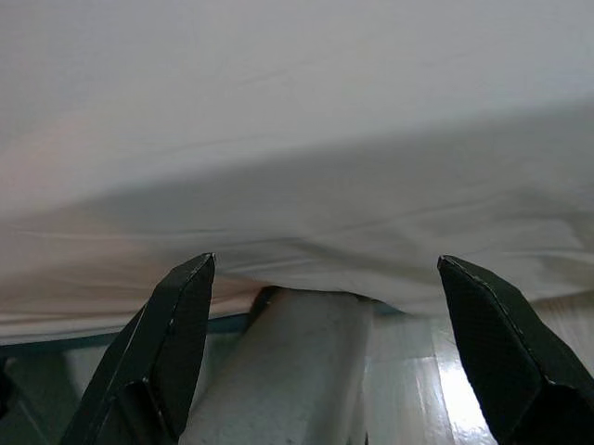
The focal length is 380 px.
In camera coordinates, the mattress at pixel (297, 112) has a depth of 0.152 m.
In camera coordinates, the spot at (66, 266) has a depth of 0.192 m.
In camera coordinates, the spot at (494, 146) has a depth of 0.145 m.
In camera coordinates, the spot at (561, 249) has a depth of 0.222 m.
